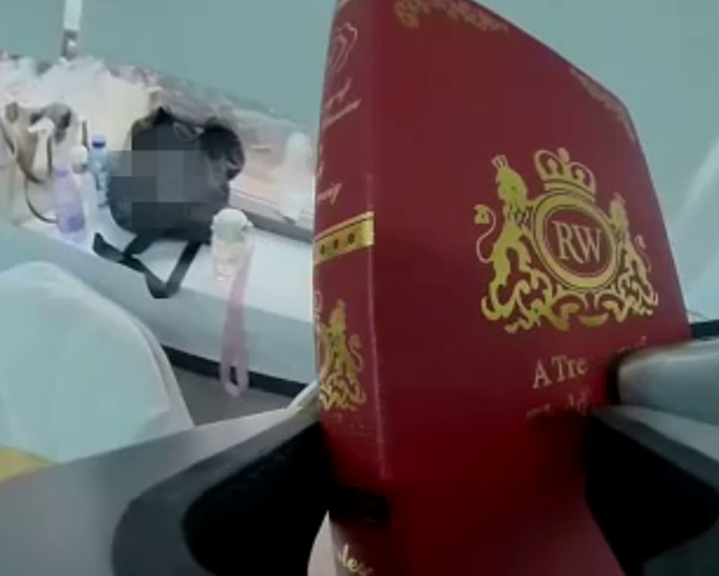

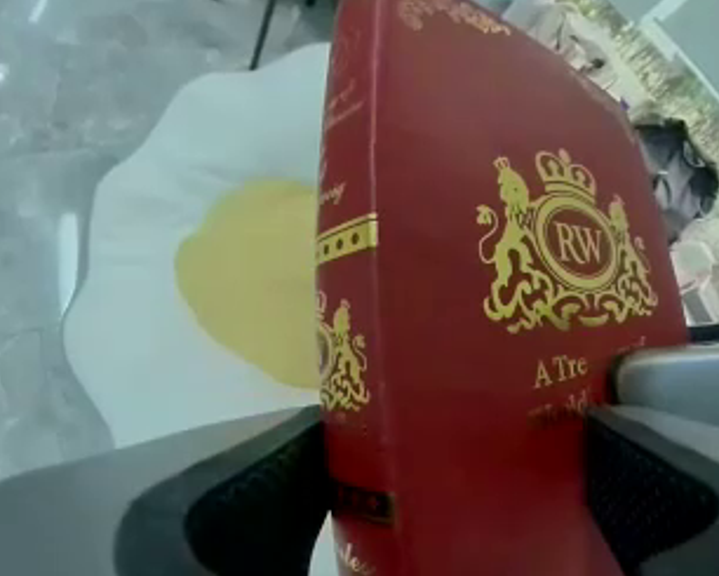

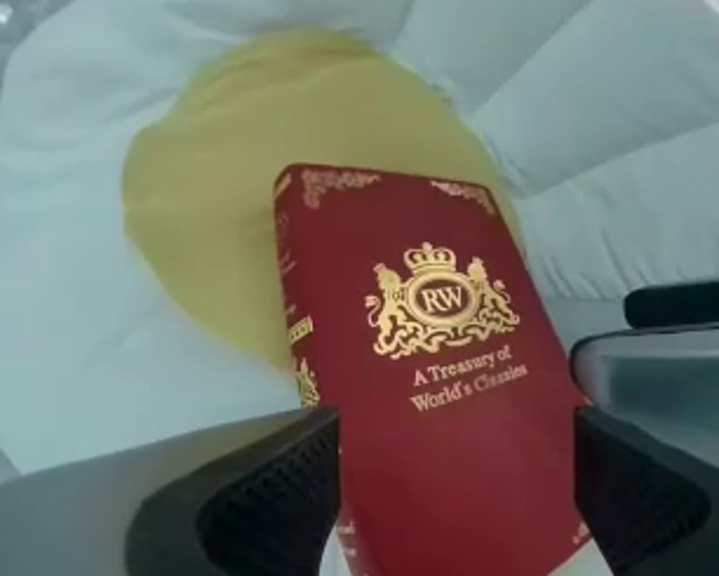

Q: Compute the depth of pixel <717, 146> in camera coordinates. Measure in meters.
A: 0.217 metres
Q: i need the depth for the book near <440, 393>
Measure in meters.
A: 0.186 metres
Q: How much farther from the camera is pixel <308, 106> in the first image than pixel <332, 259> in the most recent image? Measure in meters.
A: 0.543 metres
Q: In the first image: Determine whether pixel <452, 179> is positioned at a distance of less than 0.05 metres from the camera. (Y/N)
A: N
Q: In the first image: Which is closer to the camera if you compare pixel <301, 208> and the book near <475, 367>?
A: the book near <475, 367>
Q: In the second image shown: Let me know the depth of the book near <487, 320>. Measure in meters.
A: 0.095 metres
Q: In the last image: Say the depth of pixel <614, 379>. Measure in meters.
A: 0.090 metres
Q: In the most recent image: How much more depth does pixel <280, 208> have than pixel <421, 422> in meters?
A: 0.039 metres
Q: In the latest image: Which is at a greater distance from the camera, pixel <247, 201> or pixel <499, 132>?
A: pixel <499, 132>
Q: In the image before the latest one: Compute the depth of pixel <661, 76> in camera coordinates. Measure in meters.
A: 0.746 metres
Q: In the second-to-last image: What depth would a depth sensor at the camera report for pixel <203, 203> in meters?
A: 0.562 metres
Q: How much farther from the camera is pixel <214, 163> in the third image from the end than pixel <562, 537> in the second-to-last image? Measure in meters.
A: 0.835 metres
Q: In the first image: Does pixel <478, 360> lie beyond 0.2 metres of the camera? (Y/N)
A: N
